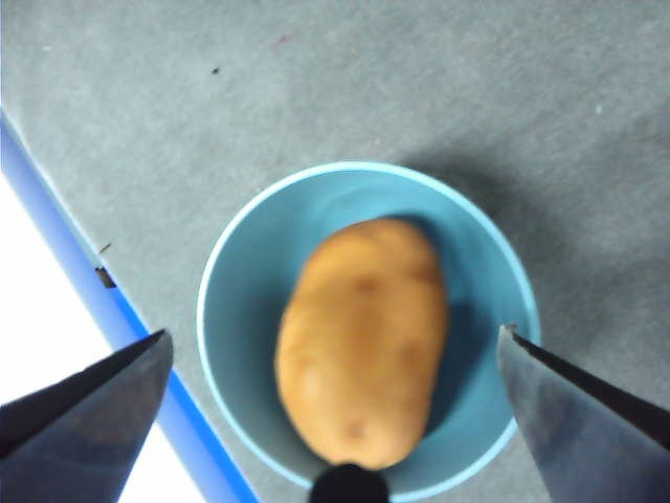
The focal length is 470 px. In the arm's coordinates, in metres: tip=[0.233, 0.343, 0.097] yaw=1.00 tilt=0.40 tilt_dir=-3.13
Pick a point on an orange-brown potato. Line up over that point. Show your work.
Orange-brown potato: pixel (362, 337)
Spot straight below the gripper: (355, 328)
Error right in the image: about 0.002 m
Error up in the image: about -0.003 m
Image right, in the arm's axes = (cos(yaw), sin(yaw)) = (cos(1.00), sin(1.00)) = (0.540, 0.841)
Image up, in the arm's axes = (-sin(yaw), cos(yaw)) = (-0.841, 0.540)
Move = error right * image right + error up * image up = 0.002 * (0.540, 0.841) + (-0.003) * (-0.841, 0.540) = (0.004, 0.000) m
Goal = tip + move = (0.233, 0.343) + (0.004, 0.000) = (0.237, 0.343) m
Distance to move = sqrt(0.004^2 + 0.000^2) = 0.004 m
Lined up already (within 0.02 m)? 0.004 < 0.02, so yes
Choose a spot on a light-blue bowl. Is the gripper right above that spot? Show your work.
Light-blue bowl: pixel (246, 313)
Spot straight below the gripper: (355, 328)
Error right in the image: about -0.051 m
Error up in the image: about -0.003 m
Image right, in the arm's axes = (cos(yaw), sin(yaw)) = (cos(1.00), sin(1.00)) = (0.540, 0.841)
Image up, in the arm's axes = (-sin(yaw), cos(yaw)) = (-0.841, 0.540)
Move = error right * image right + error up * image up = -0.051 * (0.540, 0.841) + (-0.003) * (-0.841, 0.540) = (-0.025, -0.045) m
Goal = tip + move = (0.233, 0.343) + (-0.025, -0.045) = (0.208, 0.298) m
Distance to move = sqrt((-0.025)^2 + (-0.045)^2) = 0.051 m
Lined up (within 0.02 m)? 0.051 >= 0.02, so no
